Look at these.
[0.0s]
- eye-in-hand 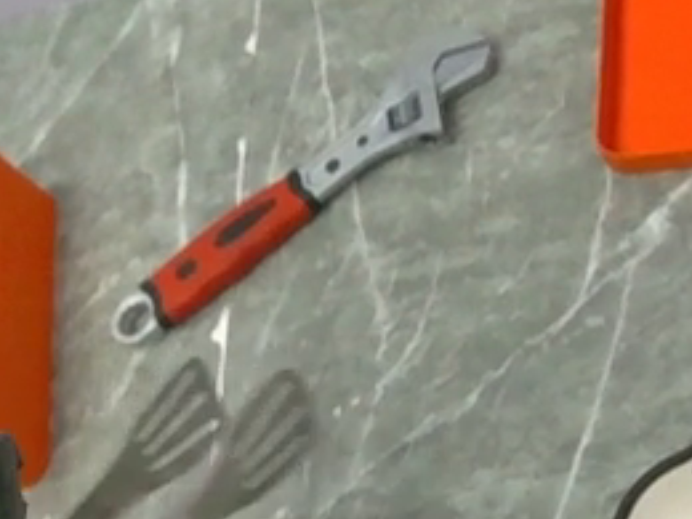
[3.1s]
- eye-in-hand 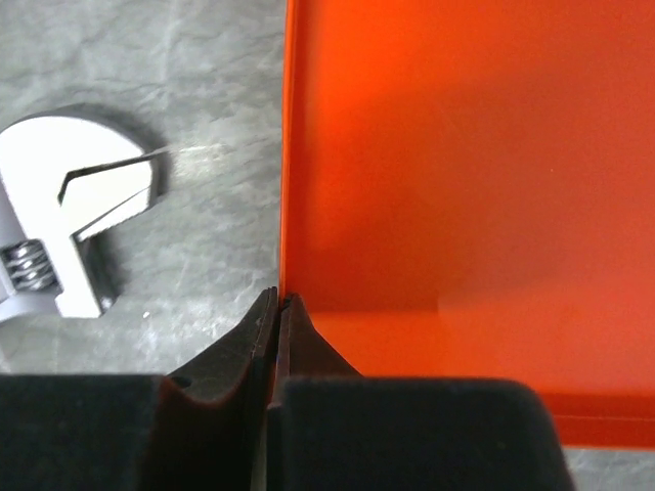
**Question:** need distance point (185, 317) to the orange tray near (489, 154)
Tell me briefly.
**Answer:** Around 12.1 cm, point to point.

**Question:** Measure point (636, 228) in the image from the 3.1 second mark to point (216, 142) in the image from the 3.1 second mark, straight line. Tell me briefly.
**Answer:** roughly 14.3 cm

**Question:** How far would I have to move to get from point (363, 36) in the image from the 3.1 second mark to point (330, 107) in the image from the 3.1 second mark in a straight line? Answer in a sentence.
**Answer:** I'd say 2.3 cm.

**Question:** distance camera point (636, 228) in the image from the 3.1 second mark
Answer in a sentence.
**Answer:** I'd say 15.4 cm.

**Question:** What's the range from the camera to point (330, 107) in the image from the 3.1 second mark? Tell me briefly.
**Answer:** Close to 13.9 cm.

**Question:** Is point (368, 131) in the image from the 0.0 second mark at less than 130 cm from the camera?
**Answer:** Yep

